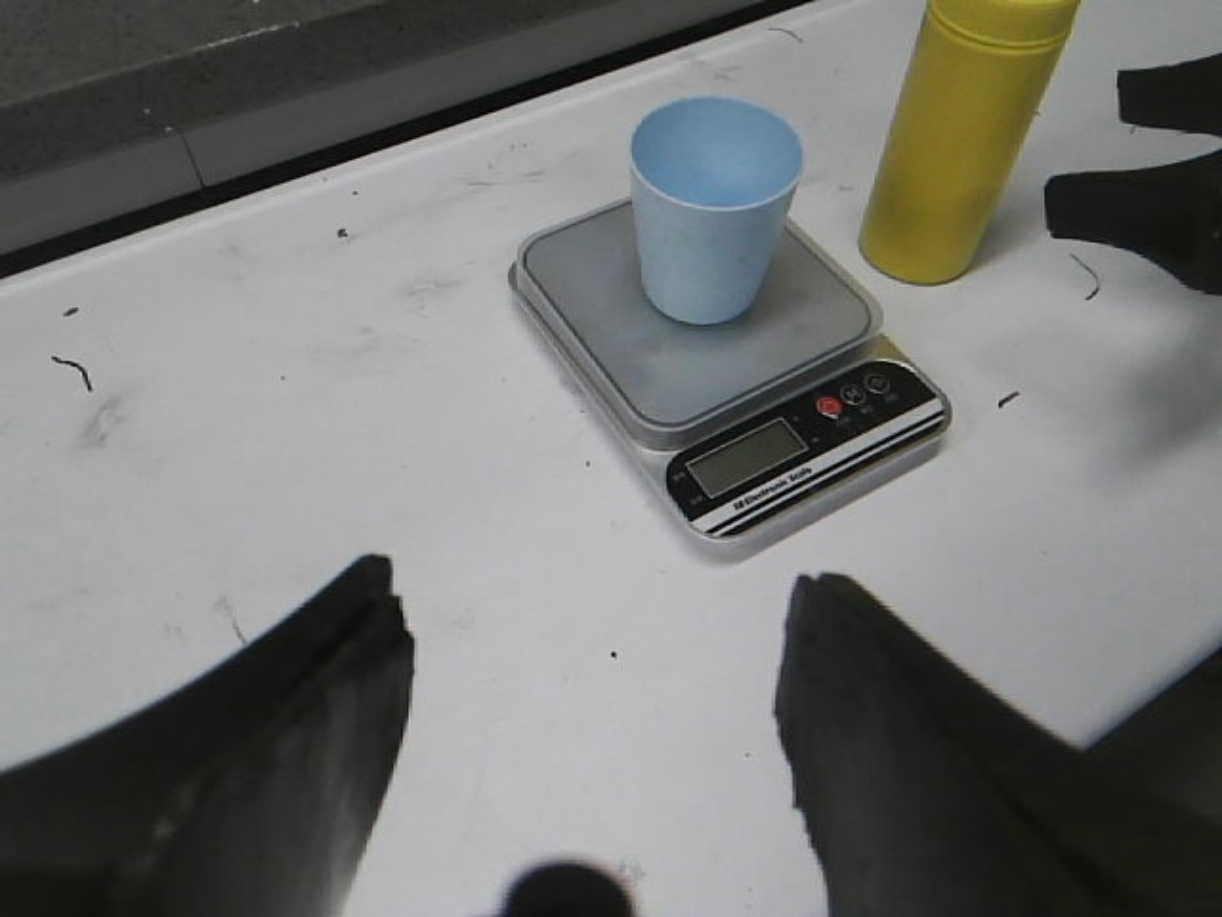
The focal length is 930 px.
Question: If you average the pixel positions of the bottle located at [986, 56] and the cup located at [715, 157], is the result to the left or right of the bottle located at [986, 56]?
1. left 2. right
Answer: 1.

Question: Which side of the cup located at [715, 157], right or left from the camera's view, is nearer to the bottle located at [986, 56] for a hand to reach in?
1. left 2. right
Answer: 2.

